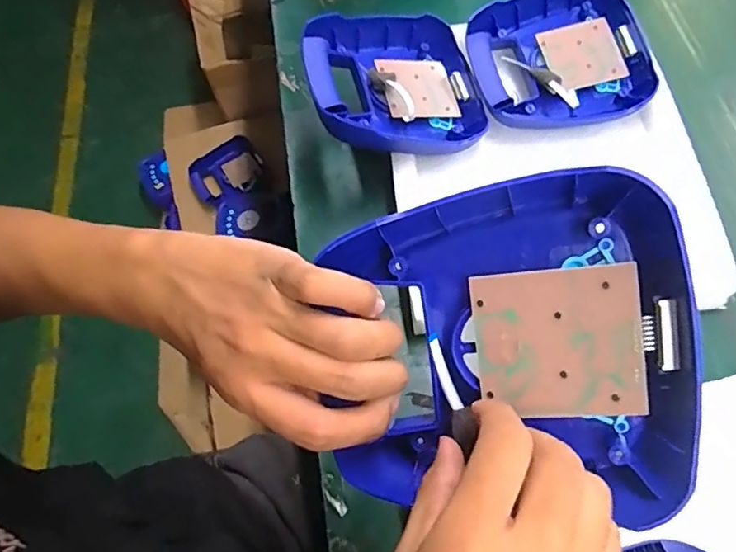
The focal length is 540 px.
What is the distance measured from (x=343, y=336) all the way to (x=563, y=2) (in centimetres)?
53.4

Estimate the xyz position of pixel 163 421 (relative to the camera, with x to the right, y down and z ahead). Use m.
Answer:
(-0.485, 0.345, 1.298)

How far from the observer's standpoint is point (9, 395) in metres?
1.347

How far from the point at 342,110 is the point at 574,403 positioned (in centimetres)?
34.7

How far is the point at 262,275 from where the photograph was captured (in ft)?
0.923

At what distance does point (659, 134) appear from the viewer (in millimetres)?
541

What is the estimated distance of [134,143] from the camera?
5.430 feet

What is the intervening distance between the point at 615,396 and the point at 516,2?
0.489m

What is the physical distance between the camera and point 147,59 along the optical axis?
178.9cm

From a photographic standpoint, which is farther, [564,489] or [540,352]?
[540,352]

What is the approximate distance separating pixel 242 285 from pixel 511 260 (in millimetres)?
141

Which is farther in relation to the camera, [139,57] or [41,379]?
[139,57]

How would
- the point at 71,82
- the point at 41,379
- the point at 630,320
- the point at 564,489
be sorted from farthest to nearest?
the point at 71,82 > the point at 41,379 > the point at 630,320 > the point at 564,489

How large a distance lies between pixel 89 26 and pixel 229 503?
5.929ft

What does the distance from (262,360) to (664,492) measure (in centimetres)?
20.3

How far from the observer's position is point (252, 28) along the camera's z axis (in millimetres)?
1553

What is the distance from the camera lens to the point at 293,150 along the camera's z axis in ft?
1.998

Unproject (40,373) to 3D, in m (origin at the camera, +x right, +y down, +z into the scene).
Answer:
(-0.759, 0.226, 1.273)

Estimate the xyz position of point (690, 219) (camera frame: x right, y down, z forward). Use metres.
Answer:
(0.298, -0.053, 0.494)

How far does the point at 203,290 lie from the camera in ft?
0.955

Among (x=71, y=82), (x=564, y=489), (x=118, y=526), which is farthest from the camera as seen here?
(x=71, y=82)

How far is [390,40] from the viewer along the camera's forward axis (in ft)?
1.948

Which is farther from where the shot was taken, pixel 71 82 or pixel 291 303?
pixel 71 82
